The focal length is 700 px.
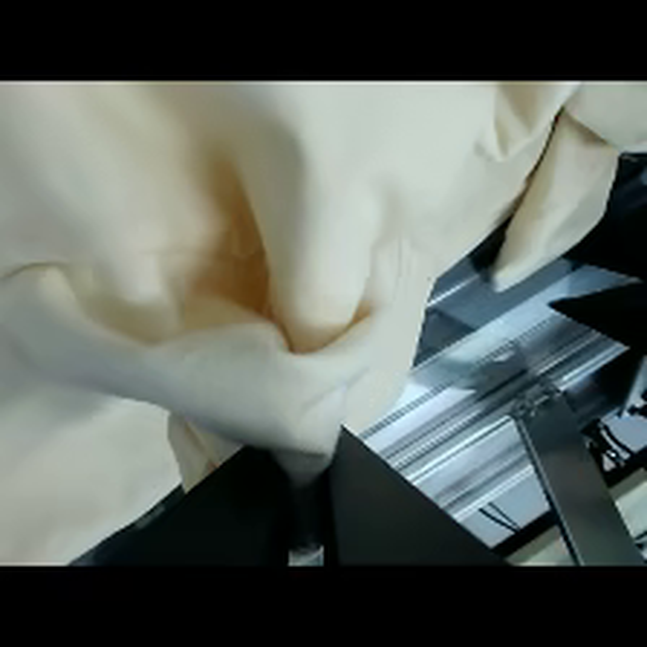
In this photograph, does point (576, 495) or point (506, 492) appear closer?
point (576, 495)

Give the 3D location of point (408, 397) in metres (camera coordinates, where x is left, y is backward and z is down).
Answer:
(-0.065, -0.422, 0.038)

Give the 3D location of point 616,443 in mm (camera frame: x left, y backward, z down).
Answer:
(-272, -599, 94)

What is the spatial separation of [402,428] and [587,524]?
0.126m

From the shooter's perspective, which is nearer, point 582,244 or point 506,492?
point 582,244

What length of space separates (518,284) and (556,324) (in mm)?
72

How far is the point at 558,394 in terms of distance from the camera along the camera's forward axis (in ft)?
1.567

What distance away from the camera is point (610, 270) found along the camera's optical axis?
403 millimetres

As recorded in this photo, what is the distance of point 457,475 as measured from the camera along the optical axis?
0.531 meters

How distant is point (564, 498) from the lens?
434 mm

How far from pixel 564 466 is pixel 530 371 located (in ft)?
0.221

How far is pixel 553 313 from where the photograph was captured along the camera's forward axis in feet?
1.438

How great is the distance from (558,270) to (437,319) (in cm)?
8.3

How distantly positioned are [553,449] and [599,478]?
0.033m

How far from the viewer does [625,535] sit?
42.8cm

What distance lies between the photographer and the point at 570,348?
18.97 inches

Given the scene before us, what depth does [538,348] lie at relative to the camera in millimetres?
462

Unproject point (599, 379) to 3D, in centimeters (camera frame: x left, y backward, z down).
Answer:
(-23.1, -53.8, 3.5)

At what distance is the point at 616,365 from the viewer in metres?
0.536

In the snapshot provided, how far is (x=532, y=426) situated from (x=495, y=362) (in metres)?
0.057

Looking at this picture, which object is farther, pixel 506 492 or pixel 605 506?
pixel 506 492
